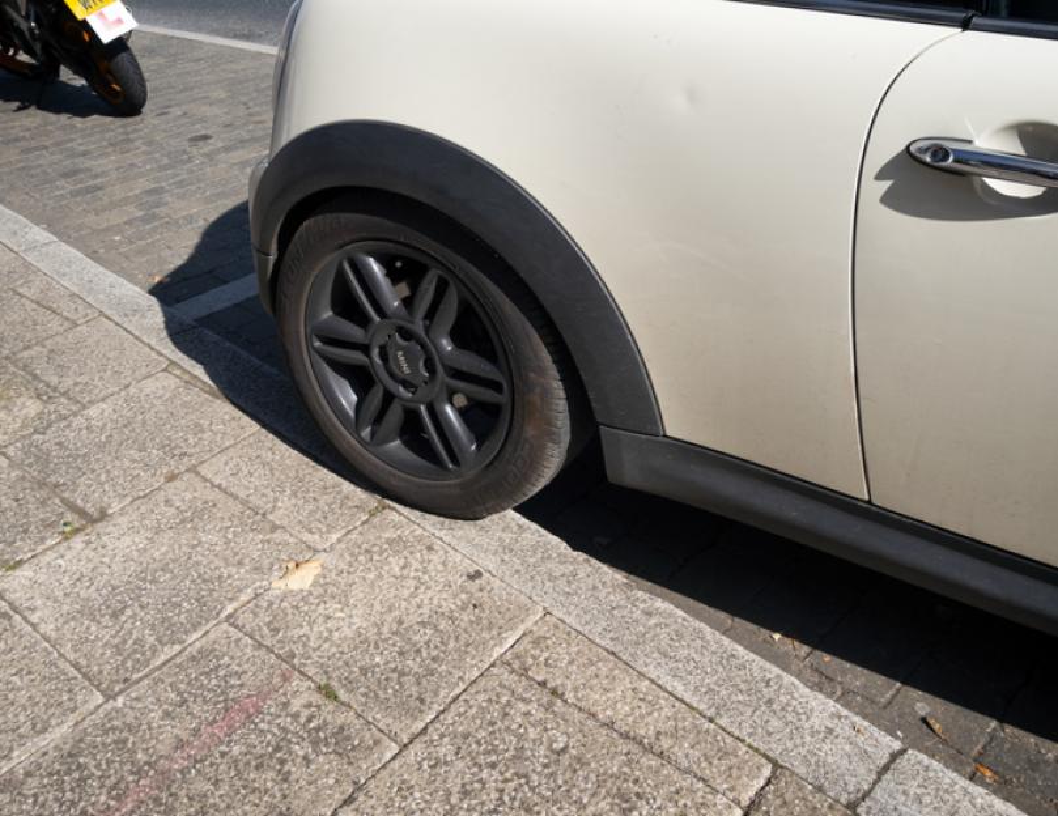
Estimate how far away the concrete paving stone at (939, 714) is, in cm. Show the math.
Endpoints: (890, 704), (989, 739)
True span ≈ 24.0 cm
Span in the image = √((989 - 890)² + (739 - 704)²) = 105 px
Focal length ≈ 1170 px
Distance = focal length × true span / span in the image = 1170 × 24.0 / 105 = 267.4 cm
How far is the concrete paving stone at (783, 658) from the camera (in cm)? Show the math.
Endpoints: (729, 619), (840, 690)
True span ≈ 32.3 cm
Span in the image = √((840 - 729)² + (690 - 619)²) = 132 px
Distance = focal length × true span / span in the image = 1170 × 32.3 / 132 = 286.3 cm
